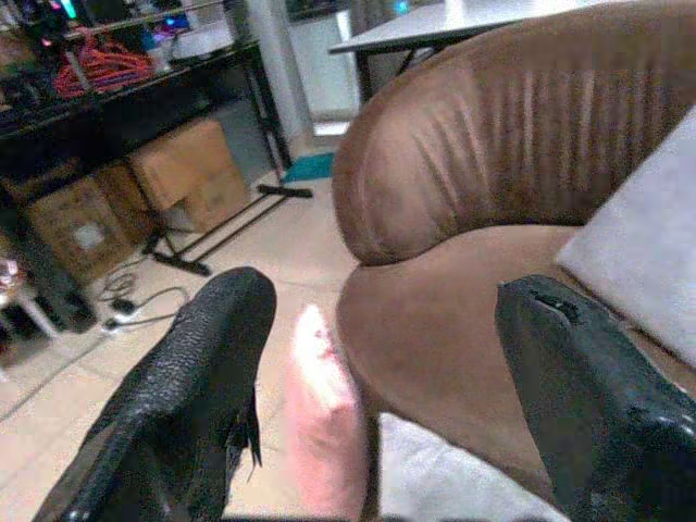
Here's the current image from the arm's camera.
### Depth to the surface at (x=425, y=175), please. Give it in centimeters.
85.0 centimeters

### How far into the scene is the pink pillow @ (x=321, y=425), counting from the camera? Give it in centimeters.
68.6 centimeters

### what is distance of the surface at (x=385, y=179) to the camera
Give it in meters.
0.816 meters

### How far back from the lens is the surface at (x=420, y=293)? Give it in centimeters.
76.5 centimeters

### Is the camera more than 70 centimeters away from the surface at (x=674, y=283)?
No

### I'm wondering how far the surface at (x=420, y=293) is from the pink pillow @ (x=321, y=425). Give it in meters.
0.271 meters

